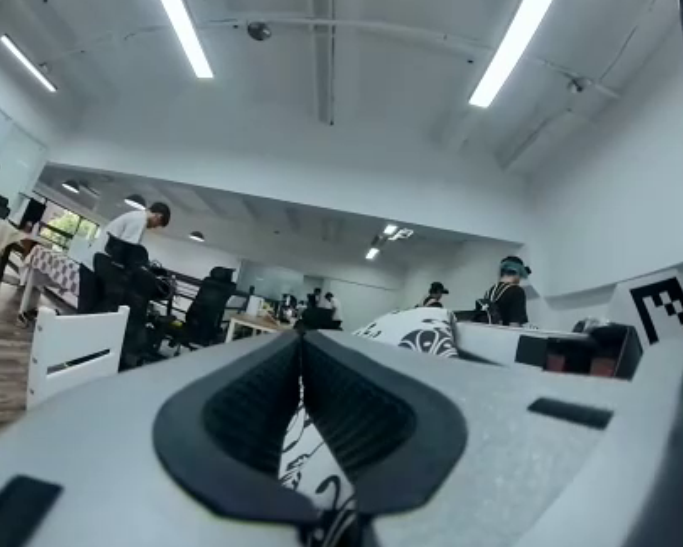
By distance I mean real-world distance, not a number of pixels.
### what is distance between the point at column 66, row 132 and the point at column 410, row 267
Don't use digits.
Seven hundred sixty-eight centimetres.

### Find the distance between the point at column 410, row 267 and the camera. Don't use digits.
Five hundred forty-one centimetres.

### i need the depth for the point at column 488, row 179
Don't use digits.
Three hundred twelve centimetres.

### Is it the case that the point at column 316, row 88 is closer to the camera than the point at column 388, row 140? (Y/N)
Y.

